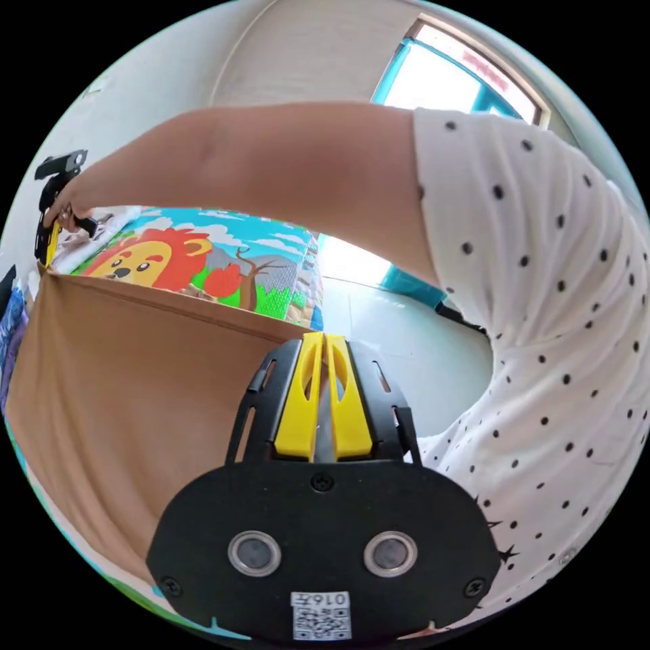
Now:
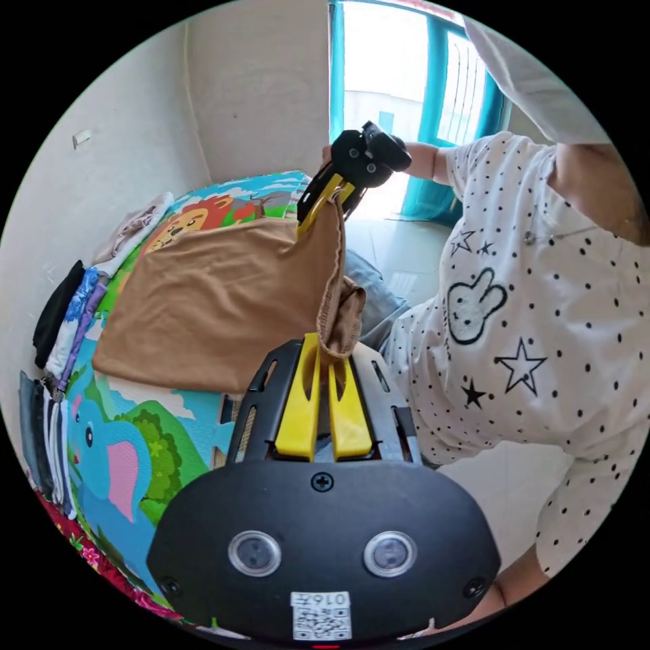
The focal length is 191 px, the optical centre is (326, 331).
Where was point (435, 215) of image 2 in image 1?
[412, 290]
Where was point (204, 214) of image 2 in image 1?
[166, 257]
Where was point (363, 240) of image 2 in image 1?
[341, 309]
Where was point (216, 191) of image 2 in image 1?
[193, 221]
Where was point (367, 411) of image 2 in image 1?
on the gripper
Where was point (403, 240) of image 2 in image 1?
[381, 315]
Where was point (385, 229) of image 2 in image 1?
[364, 299]
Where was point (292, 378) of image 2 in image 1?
moved
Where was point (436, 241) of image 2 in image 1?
[411, 319]
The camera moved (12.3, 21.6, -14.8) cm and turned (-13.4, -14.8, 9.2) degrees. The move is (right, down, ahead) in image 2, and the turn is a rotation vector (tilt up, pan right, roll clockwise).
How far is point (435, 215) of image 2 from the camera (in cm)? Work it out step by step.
Same point in image 1: (412, 290)
Lens distortion: too large to triangulate
Estimated depth ≈ 169.3 cm
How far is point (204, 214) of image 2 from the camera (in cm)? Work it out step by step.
Same point in image 1: (166, 257)
Lens distortion: too large to triangulate
Estimated depth ≈ 51.7 cm
